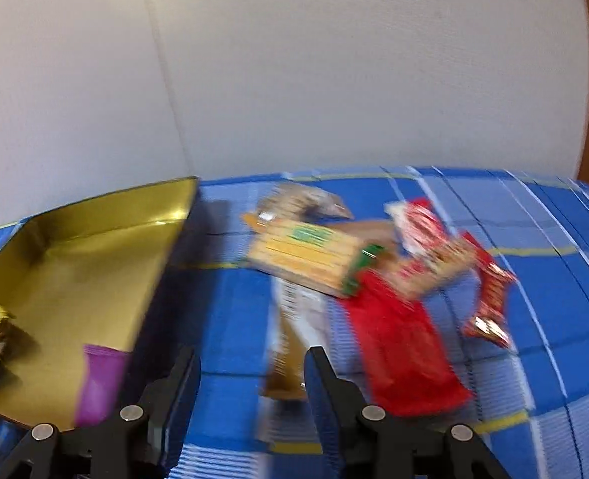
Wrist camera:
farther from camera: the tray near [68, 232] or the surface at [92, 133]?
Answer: Looks like the surface at [92, 133].
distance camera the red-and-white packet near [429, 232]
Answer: Maybe 26.0 centimeters.
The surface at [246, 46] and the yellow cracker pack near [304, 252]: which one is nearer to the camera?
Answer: That's the yellow cracker pack near [304, 252].
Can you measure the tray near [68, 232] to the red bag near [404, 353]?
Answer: I'd say 41.0 centimeters.
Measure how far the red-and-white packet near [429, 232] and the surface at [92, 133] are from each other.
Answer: Straight line: 48.3 centimeters.
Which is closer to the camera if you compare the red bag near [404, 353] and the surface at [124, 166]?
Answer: The nearer one is the red bag near [404, 353].
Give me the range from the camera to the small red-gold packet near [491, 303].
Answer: I'd say 18.9 centimeters.
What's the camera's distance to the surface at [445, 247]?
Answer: 21.3 centimeters or so.
